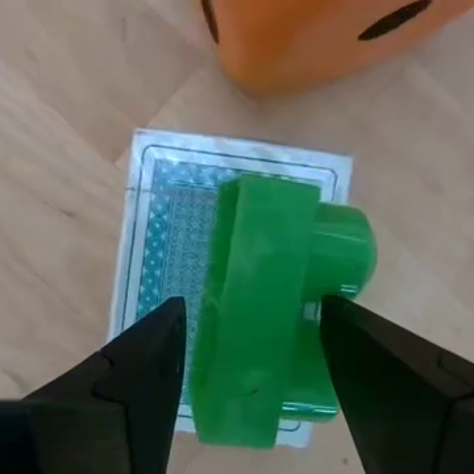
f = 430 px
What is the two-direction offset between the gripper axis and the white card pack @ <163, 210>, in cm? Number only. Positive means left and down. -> (2.5, -1.9)
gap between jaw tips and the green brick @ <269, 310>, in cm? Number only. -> 1.2
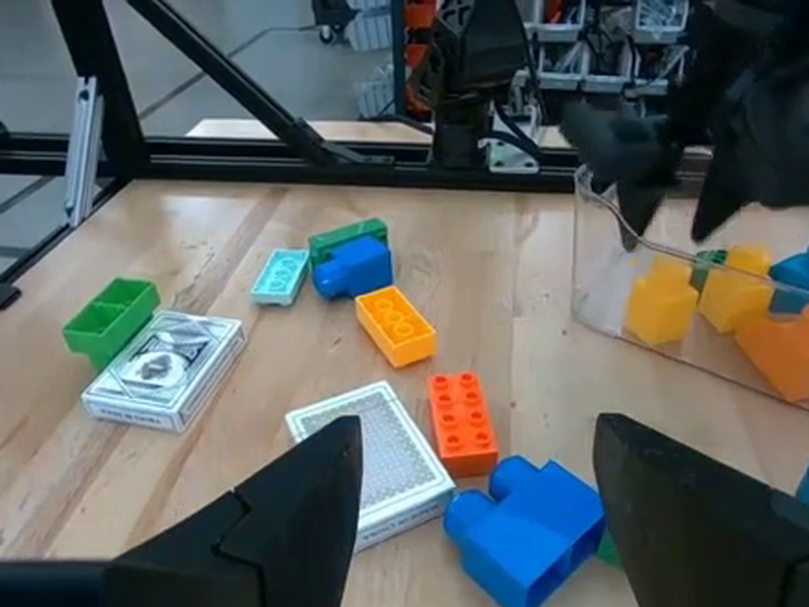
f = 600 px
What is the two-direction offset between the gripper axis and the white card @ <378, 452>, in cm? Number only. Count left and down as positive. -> (3.4, 12.0)
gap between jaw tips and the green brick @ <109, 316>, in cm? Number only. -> 37.3
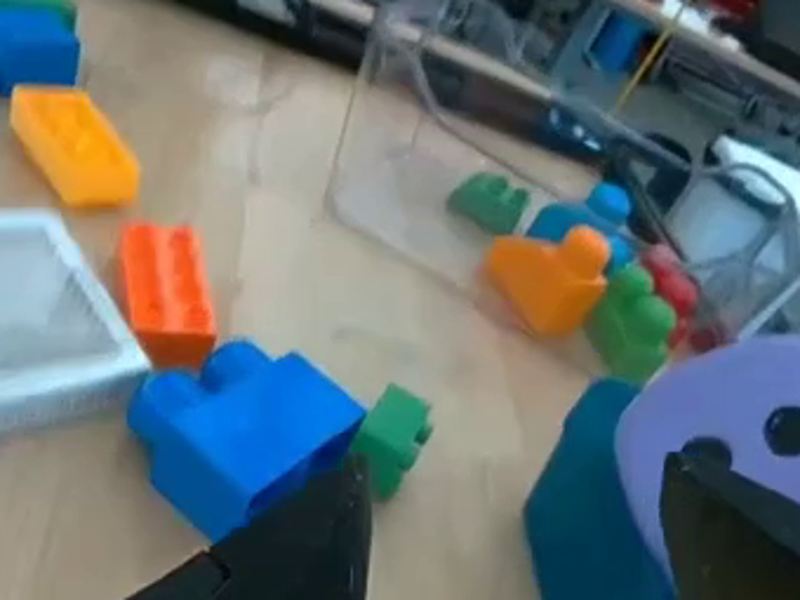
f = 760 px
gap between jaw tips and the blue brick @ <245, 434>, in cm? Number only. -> 15.9
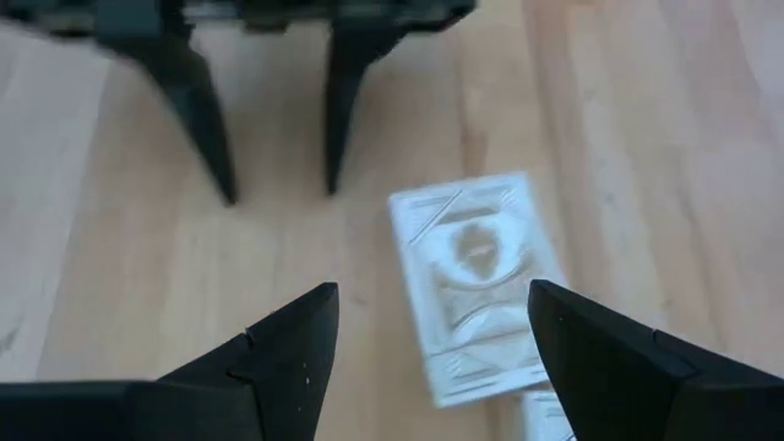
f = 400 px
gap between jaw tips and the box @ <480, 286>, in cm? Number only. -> 6.7
